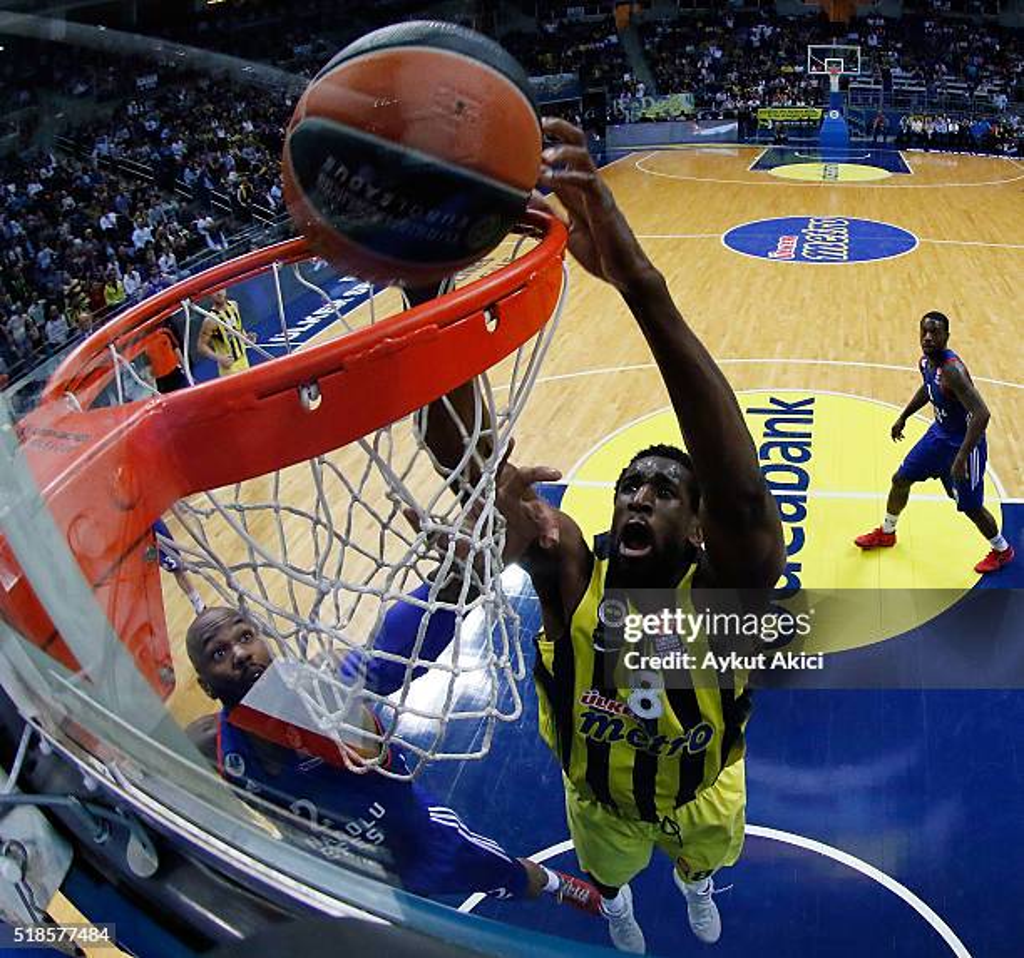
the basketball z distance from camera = 122cm
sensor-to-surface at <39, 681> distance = 98cm
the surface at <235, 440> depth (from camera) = 105cm
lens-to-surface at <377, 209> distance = 124cm
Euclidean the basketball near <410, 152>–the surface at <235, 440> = 31cm
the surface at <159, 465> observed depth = 102cm
